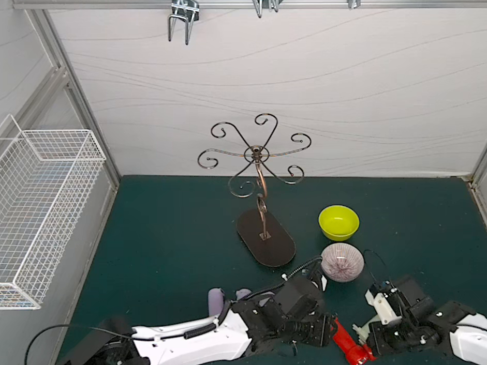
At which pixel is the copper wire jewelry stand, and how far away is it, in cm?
(256, 152), 83.8 cm
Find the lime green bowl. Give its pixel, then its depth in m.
(338, 223), 1.101 m
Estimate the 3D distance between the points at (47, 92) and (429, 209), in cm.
107.0
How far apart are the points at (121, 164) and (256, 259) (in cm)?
56.5
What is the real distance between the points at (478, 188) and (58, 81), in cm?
127.7
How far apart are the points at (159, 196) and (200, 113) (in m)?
0.306
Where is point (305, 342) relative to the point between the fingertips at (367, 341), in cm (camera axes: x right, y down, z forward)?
-14.8, -4.2, -12.6
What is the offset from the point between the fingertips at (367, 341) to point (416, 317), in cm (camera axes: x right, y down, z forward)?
4.5, -10.8, -18.8
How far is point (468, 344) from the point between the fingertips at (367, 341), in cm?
31.6
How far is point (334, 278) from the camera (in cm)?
97.6
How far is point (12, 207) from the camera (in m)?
0.741
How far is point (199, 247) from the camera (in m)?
1.066
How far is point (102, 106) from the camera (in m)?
1.048
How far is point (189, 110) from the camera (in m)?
1.061
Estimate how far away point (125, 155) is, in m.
1.178
